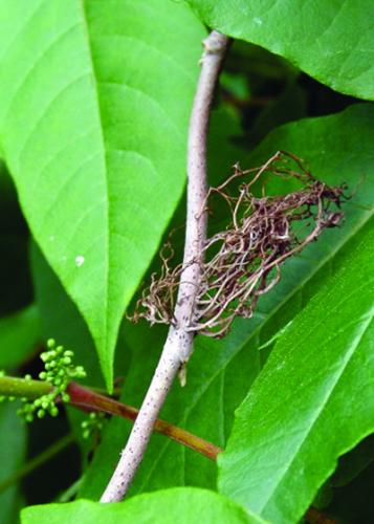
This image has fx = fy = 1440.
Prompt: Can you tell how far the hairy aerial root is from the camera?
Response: Approx. 29.7 cm.

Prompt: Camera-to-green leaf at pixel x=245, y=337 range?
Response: Approx. 31.7 cm.

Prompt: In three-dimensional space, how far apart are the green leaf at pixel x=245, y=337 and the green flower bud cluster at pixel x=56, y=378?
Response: Approx. 4.4 cm.

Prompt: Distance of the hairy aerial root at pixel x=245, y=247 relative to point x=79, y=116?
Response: Approx. 5.2 cm.

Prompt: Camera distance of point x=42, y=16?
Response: Approx. 33.0 cm.

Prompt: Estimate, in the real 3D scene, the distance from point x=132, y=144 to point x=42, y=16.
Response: Approx. 3.9 cm.

